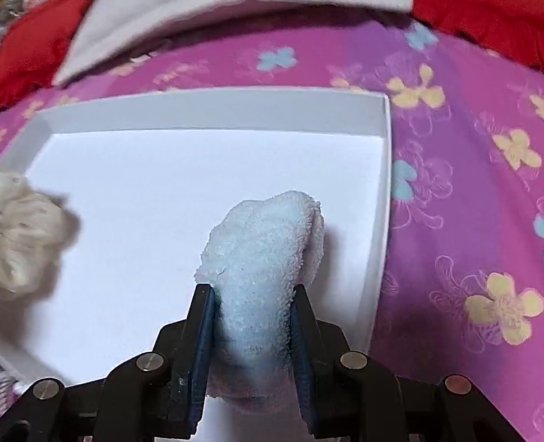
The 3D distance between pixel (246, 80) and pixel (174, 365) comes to 25.6 cm.
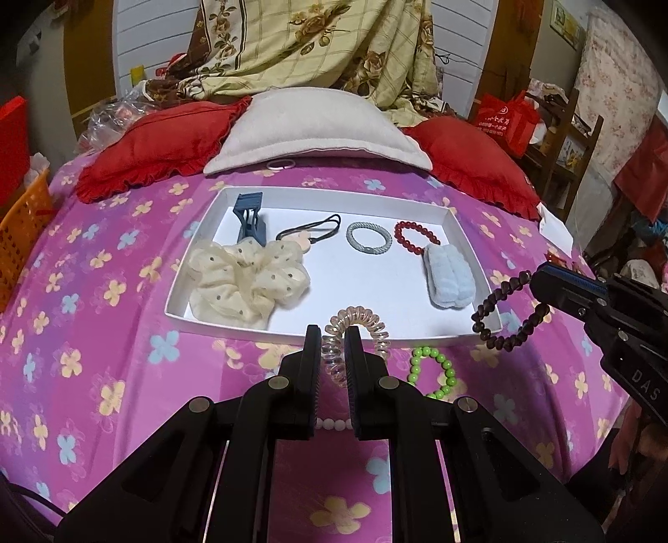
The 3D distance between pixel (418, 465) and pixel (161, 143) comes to 56.2 cm.
